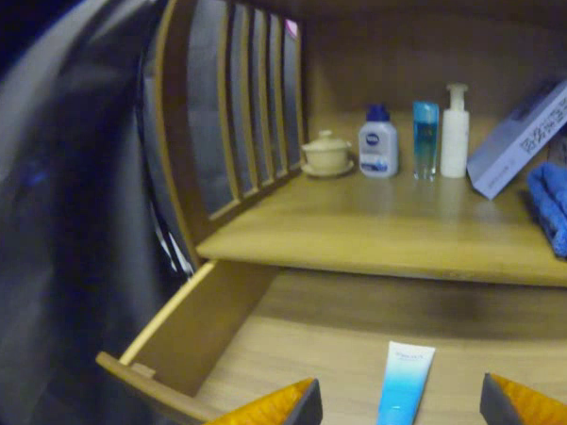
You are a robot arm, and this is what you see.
[request] What's the range from the camera to pixel column 192, row 331, in cm?
[reply] 29.5 centimetres.
[request] Compare the depth of pixel column 546, row 166 and pixel column 414, row 392; which is closer to the camera?
[reply] Pixel column 414, row 392.
[request] depth of pixel column 430, row 398
Answer in cm.
[reply] 20.9 centimetres.
[request] How much distance lies between pixel column 358, row 114 and pixel column 414, row 392, point to point, in cm?
[reply] 51.1 centimetres.
[request] How far back from the lens is pixel column 353, row 352, in cm?
[reply] 28.7 centimetres.
[request] does the camera sit more than 68 centimetres from pixel column 358, row 114
Write 1 for yes and 0 for no.
[reply] 0
[request] Report the depth value at pixel column 471, row 383. Answer in cm.
[reply] 20.8 centimetres.
[request] Compute the norm of the vector from pixel column 471, row 383 to pixel column 353, row 352. Answer in cm.
[reply] 12.9 centimetres.
